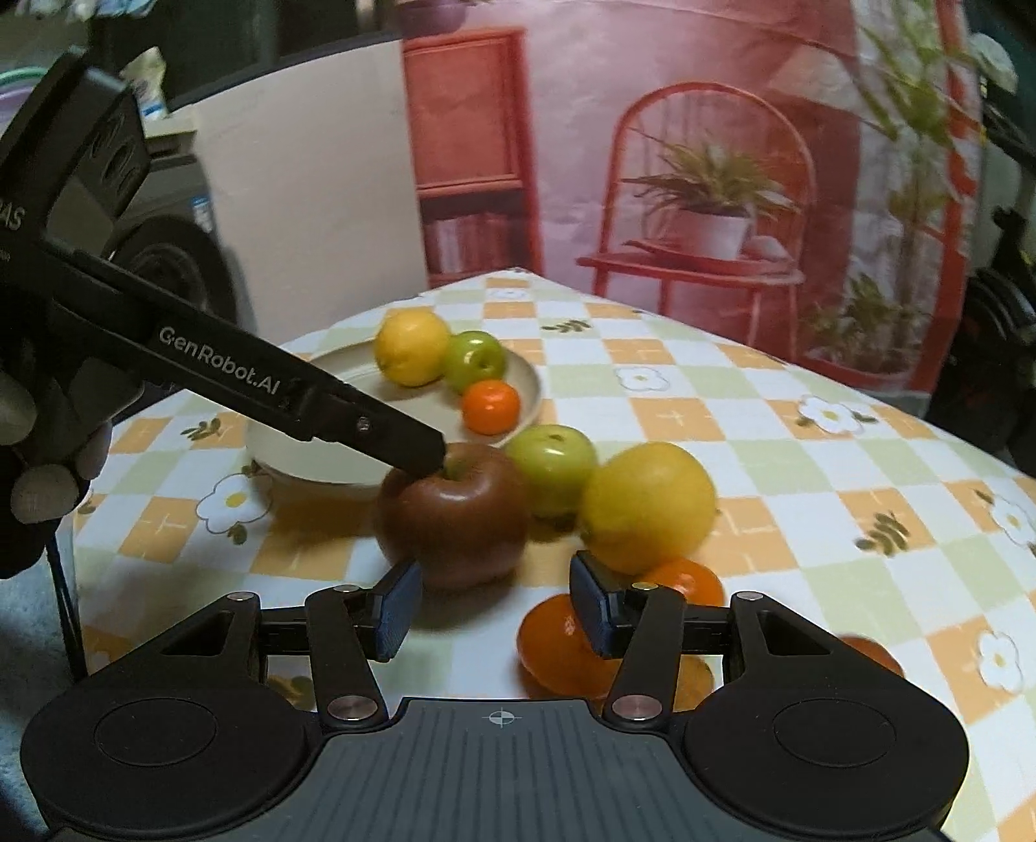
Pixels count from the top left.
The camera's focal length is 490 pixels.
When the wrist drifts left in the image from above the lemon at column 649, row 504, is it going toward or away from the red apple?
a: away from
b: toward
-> b
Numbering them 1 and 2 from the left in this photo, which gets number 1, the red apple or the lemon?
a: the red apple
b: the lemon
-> a
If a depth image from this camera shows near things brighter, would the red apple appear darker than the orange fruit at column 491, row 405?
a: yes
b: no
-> b
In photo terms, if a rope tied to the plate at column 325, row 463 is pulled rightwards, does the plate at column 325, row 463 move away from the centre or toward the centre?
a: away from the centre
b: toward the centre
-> b
